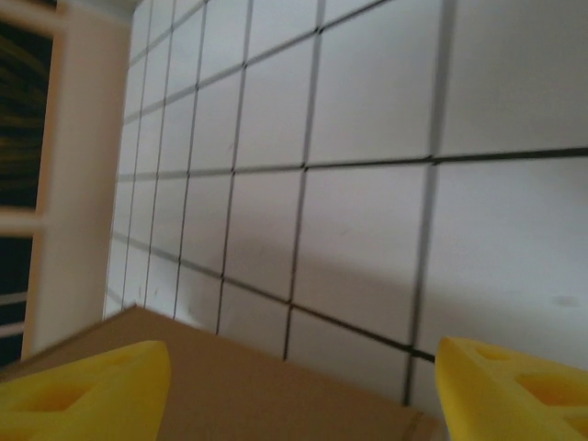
Prompt: Given the point at column 145, row 121 and the point at column 519, row 122, return the one farther from the camera.
Response: the point at column 145, row 121

Prompt: Estimate, in the real 3D scene, the distance from the point at column 145, row 121 to the point at column 308, row 219. In inches, please.
Response: 15.8 inches

Prompt: Say the depth of the point at column 41, row 64. In inches, please.
Response: 24.2 inches

Prompt: How far does the camera sit from the point at column 127, row 178? In inches, please.
Response: 23.5 inches

Prompt: What depth would a depth sensor at the camera report for the point at column 450, row 298? In inches, please.
Response: 6.9 inches

